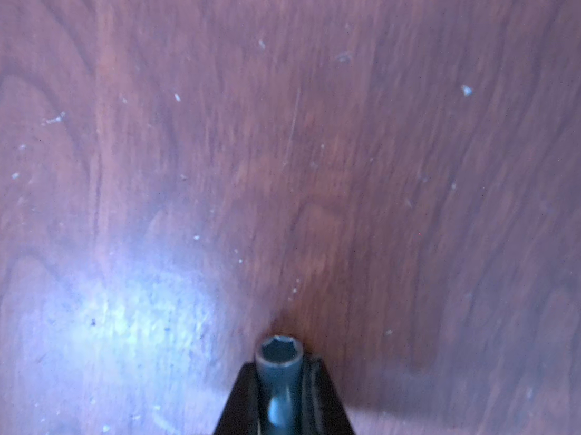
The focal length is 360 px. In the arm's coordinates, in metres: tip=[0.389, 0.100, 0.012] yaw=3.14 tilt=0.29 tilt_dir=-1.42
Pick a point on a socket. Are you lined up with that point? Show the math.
Socket: at (278, 397)
Going straight down, the gripper lands at: (291, 385)
Error right in the picture ~ -0.003 m
Error up in the picture ~ 0.005 m (measured parallel to the ground, though from here the point appears below the landing spot)
Picture right, in the arm's axes = (cos(yaw), sin(yaw)) = (cos(3.14), sin(3.14)) = (-1.000, 0.002)
Picture up, in the arm's axes = (-sin(yaw), cos(yaw)) = (-0.002, -1.000)
Move = error right * picture right + error up * picture up = -0.003 * (-1.000, 0.002) + 0.005 * (-0.002, -1.000) = (0.003, -0.005) m
Goal = tip + move = (0.389, 0.100) + (0.003, -0.005) = (0.392, 0.095) m
Length of the move = sqrt(0.003**2 + (-0.005)**2) = 0.006 m
Lined up (within 0.02 m)? 0.006 < 0.02, so yes
